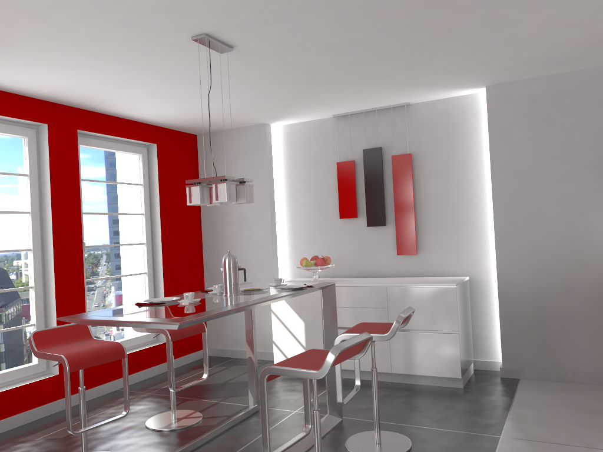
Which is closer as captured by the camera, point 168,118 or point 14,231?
point 14,231

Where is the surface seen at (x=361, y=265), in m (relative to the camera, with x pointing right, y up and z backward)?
(0.62, -0.41, -5.46)

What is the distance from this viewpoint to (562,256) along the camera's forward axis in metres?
4.40

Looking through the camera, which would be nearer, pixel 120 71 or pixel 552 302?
pixel 120 71

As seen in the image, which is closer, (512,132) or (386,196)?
(512,132)

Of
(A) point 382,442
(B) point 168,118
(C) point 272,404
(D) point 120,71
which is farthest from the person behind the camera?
(B) point 168,118

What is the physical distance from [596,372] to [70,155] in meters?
4.82

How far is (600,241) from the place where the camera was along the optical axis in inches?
168

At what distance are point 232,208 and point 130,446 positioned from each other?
9.80 ft

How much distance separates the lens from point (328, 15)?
117 inches

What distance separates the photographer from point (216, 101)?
4.72 m

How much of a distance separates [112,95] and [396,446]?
3459mm

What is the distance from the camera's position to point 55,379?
14.2 feet

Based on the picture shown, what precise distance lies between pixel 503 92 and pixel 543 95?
0.33m

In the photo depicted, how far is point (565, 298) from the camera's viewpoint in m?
4.40

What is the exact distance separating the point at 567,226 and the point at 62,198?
14.1 feet

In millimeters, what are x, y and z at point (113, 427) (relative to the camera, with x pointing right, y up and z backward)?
(-1398, -1498, -3879)

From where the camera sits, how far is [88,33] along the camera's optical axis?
306 centimetres

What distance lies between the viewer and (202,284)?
20.0 feet

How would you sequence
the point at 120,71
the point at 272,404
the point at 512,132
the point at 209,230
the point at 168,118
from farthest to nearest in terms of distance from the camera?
the point at 209,230 → the point at 168,118 → the point at 512,132 → the point at 272,404 → the point at 120,71

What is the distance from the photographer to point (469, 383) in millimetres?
4497

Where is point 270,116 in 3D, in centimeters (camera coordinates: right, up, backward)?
(-32, 114, -544)

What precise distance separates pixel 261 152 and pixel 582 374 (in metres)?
3.72
